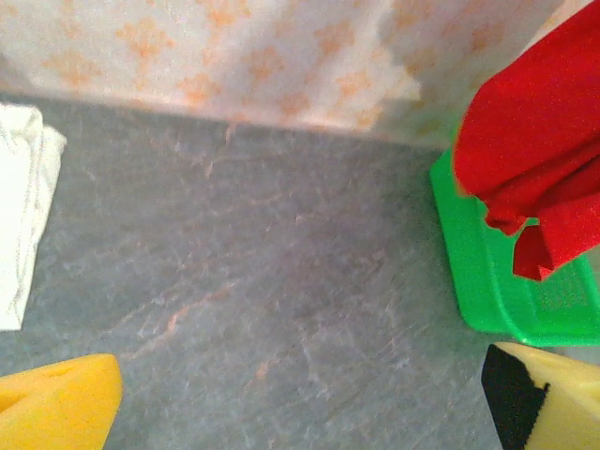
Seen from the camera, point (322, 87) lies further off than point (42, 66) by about 126 mm.
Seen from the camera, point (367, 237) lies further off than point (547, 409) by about 492 mm.
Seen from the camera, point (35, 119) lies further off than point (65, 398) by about 298 mm.
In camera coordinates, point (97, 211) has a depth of 404 mm.
